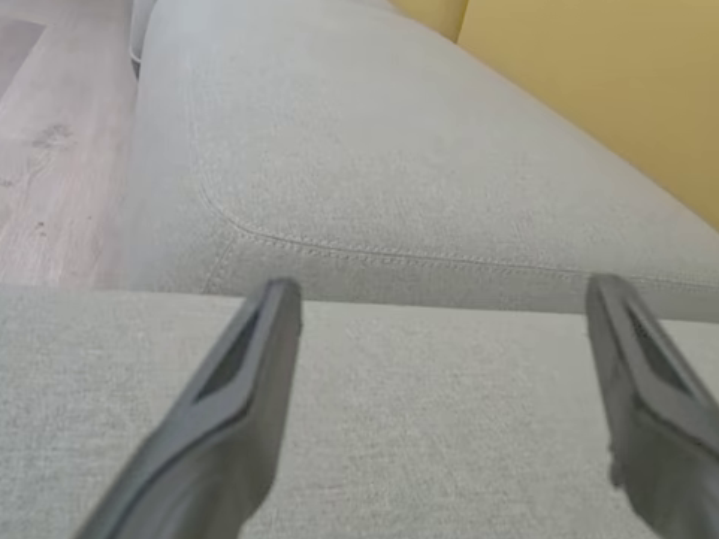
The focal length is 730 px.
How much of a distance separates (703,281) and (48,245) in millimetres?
858

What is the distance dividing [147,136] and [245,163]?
0.841 feet

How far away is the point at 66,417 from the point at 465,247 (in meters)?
0.36

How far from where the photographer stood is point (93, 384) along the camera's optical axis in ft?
0.86

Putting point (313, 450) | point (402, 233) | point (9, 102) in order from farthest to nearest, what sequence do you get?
1. point (9, 102)
2. point (402, 233)
3. point (313, 450)

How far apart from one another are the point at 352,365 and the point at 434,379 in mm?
35

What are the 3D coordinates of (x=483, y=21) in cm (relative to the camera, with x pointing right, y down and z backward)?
(25.0, -50.3, -144.2)

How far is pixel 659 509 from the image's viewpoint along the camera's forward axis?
86 millimetres

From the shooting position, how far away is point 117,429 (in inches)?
9.42

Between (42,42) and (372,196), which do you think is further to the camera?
(42,42)

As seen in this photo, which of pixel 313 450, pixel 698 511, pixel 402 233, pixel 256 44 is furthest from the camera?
pixel 256 44

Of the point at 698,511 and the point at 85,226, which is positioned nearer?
the point at 698,511

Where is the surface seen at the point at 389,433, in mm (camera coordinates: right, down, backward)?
(11, 58, -263)

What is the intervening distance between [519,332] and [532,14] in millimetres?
1050

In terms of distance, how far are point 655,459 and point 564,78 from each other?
1146mm

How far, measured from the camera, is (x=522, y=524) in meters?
0.23

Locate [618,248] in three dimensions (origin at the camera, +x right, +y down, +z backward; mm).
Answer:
(219, -18, -602)

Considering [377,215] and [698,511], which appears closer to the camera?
[698,511]

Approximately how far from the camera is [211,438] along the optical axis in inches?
3.27

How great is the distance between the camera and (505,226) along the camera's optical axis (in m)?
0.57

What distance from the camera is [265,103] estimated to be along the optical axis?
682 mm

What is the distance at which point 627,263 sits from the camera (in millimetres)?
595

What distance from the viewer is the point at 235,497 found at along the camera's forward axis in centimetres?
8.3
